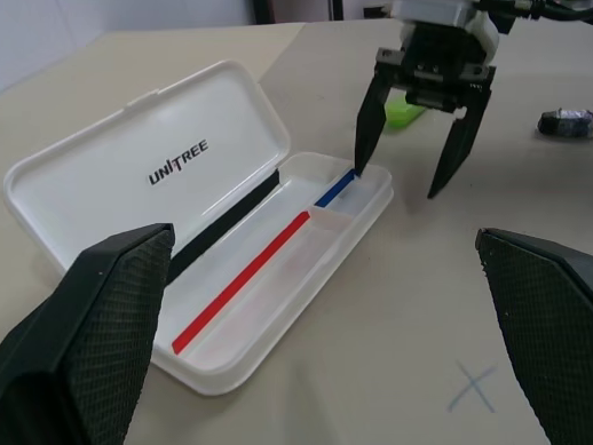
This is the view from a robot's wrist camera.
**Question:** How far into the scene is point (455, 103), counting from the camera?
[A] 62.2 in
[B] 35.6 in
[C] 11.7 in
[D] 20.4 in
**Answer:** [C]

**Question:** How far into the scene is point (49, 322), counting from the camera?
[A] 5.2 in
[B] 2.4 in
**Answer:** [B]

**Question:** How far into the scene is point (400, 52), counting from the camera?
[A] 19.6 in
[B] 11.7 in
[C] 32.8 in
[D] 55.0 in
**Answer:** [B]

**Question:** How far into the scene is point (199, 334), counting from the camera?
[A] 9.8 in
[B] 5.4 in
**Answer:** [A]

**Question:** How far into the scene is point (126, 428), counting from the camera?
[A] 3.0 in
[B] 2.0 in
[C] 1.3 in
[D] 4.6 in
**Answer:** [A]

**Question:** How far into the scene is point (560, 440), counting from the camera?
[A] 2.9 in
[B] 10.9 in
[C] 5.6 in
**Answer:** [A]

